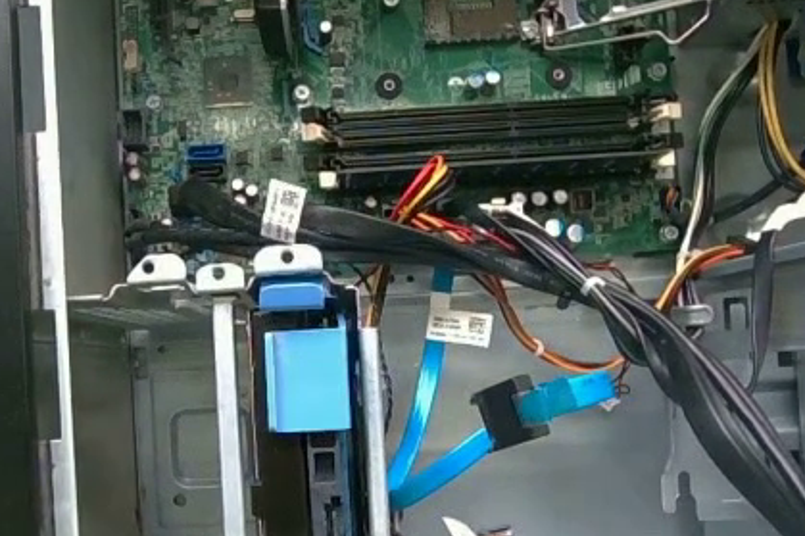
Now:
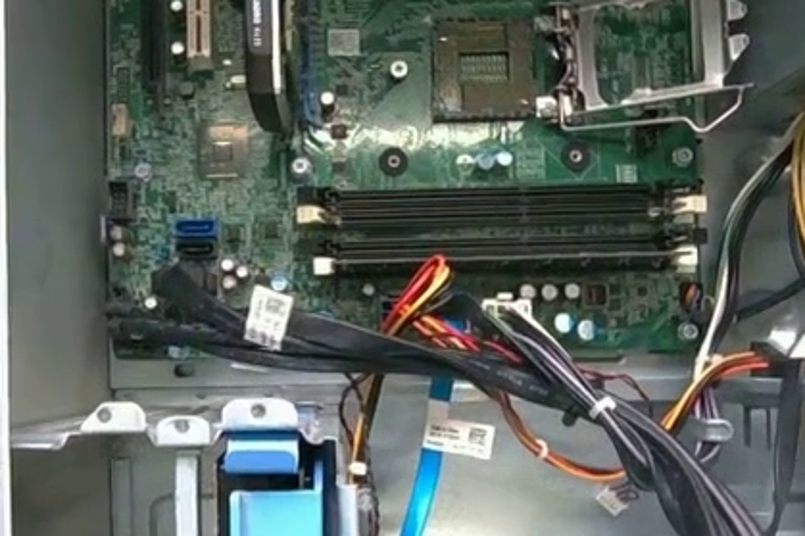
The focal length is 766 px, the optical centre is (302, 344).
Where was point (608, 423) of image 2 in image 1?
[599, 300]
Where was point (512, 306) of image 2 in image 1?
[505, 208]
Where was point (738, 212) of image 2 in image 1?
[711, 120]
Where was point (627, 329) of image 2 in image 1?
[612, 234]
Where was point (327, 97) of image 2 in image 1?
[325, 25]
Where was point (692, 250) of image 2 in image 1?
[670, 152]
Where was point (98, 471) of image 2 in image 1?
[122, 385]
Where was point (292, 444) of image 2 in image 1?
[319, 285]
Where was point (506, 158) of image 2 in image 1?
[494, 77]
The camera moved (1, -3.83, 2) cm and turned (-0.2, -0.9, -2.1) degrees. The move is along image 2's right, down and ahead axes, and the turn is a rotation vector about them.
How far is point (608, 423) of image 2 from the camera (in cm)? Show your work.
In image 1: (599, 300)
Lens distortion: small
With the camera's turn undone = (599, 300) rotated by (0.2, 0.9, 2.1) degrees = (614, 308)
Parallax in y = 308 - 423 = -115 px
Pixels from centre = 308 - 344 = -36 px
Depth = (focal length * move down - pixels from centre * move ahead) / parallax = (766 * (-3.83) - (-36) * 2) / (-115) = (-2933.78 - (-72)) / (-115) = -2861.78 / (-115) = 24.9 cm
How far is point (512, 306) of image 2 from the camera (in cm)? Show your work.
In image 1: (505, 208)
Lens distortion: small
With the camera's turn undone = (505, 208) rotated by (0.2, 0.9, 2.1) degrees = (523, 212)
Parallax in y = 212 - 306 = -94 px
Pixels from centre = 212 - 344 = -132 px
Depth = (focal length * move down - pixels from centre * move ahead) / parallax = (766 * (-3.83) - (-132) * 2) / (-94) = (-2933.78 - (-264)) / (-94) = -2669.78 / (-94) = 28.4 cm
